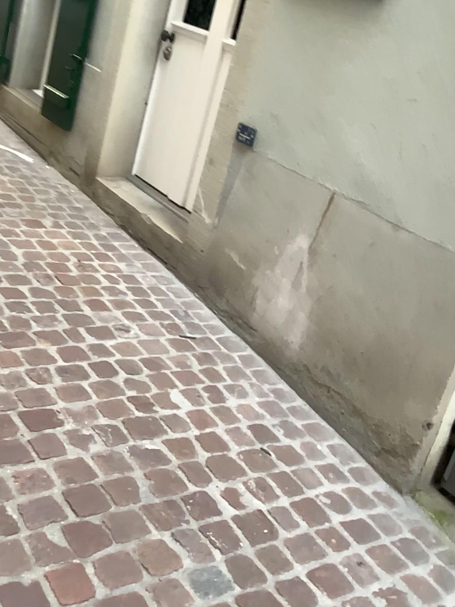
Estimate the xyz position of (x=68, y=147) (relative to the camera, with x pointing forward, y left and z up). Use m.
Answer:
(4.20, 0.90, 0.88)

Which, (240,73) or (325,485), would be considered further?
(240,73)

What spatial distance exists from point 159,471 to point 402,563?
27.5 inches

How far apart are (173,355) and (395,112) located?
1.15 m

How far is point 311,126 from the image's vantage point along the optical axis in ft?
8.74

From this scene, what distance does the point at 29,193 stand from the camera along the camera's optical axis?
3823 mm

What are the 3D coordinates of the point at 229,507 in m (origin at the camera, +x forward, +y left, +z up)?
(2.05, -0.01, -0.54)

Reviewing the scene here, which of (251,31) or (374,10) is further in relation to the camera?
(251,31)

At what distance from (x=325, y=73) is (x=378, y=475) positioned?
1.38 meters

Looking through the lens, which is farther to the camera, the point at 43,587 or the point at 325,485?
the point at 325,485

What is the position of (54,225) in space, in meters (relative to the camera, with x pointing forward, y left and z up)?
(3.52, 0.81, 0.37)

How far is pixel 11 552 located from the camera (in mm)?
1693

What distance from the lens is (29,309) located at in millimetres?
2697

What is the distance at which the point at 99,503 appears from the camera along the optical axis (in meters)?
1.91

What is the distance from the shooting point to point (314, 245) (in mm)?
2663

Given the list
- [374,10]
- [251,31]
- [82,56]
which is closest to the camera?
[374,10]

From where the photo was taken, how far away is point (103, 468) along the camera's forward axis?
6.69ft

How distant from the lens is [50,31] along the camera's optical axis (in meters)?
4.10

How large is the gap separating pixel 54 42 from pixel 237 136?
66.0 inches

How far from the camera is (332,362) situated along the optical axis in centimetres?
258

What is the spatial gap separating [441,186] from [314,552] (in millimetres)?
1111

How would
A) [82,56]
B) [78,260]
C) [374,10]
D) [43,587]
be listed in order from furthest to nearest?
1. [82,56]
2. [78,260]
3. [374,10]
4. [43,587]

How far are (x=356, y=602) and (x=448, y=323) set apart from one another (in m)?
0.82
